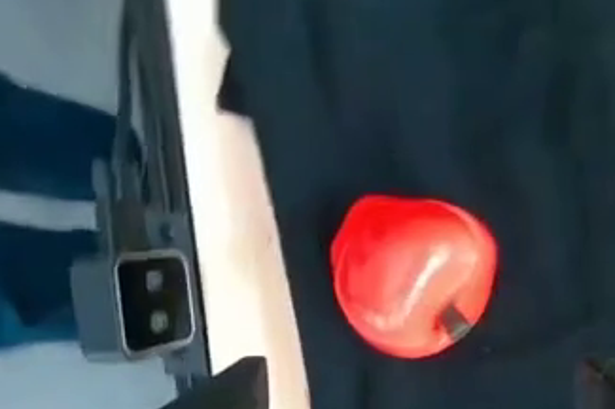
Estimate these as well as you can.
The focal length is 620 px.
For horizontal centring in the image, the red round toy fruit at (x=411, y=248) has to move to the left.
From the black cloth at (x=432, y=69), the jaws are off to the left as seen in the photo.
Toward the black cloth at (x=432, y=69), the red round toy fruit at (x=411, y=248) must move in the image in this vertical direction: up.
